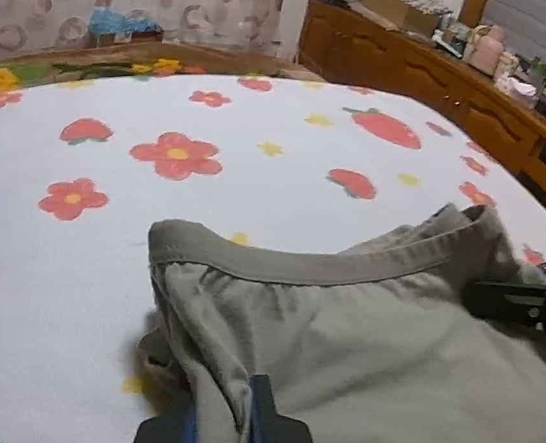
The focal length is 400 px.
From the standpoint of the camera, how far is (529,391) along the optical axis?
15.4cm

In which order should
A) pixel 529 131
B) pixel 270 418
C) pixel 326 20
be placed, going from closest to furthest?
pixel 270 418 → pixel 529 131 → pixel 326 20

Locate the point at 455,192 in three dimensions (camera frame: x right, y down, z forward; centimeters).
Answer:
(15.4, -3.0, 31.3)

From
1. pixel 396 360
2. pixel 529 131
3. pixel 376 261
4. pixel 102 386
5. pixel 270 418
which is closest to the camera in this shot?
pixel 270 418

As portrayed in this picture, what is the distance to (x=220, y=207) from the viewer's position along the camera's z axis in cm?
20.9

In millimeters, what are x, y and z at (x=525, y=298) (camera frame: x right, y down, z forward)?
(128, 32, 169)

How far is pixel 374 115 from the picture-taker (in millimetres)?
400

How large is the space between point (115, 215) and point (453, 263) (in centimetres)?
16.9

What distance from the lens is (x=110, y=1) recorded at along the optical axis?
1.626 m

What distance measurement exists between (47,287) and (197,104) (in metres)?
0.206

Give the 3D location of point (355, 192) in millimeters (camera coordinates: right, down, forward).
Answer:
(54, -20, 259)

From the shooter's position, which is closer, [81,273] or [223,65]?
[81,273]

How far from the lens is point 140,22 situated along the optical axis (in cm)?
170.3

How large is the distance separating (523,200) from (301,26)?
6.855ft

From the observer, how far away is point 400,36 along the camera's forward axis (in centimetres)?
159.3

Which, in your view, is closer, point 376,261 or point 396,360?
point 396,360

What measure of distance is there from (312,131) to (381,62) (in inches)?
63.69

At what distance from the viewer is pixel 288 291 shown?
0.151 metres

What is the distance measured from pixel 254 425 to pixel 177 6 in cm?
210.6

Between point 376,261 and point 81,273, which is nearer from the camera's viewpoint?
point 81,273

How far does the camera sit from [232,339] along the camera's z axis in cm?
12.5

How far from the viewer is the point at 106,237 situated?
17.1cm

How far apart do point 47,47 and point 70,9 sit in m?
0.219
